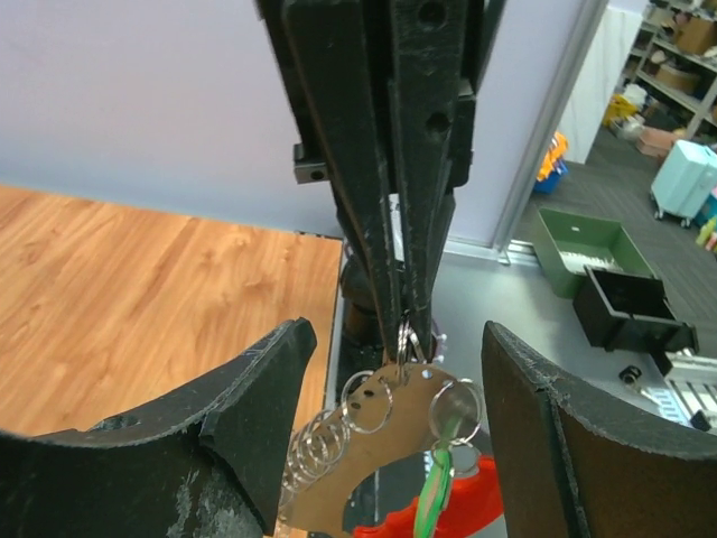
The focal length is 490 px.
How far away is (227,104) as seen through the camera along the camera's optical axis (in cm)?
80.3

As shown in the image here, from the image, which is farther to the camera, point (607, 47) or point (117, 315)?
point (607, 47)

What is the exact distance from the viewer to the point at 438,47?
0.140m

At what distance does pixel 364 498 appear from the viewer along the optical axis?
48.4 centimetres

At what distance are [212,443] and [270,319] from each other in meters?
0.611

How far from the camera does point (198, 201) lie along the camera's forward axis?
910 mm

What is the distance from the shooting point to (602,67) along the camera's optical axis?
348.5cm

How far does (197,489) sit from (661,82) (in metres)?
6.081

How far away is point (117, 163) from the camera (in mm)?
874

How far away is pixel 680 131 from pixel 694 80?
0.818 meters

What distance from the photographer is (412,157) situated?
0.155 meters

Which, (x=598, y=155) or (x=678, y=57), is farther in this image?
(x=678, y=57)

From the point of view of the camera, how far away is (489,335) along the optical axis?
134 mm

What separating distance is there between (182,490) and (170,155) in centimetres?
87.8

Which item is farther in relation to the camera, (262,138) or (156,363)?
(262,138)

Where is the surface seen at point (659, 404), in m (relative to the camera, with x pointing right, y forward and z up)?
(0.429, 0.654, -0.193)

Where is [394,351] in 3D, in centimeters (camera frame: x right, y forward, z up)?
(1.3, 17.2, -2.9)
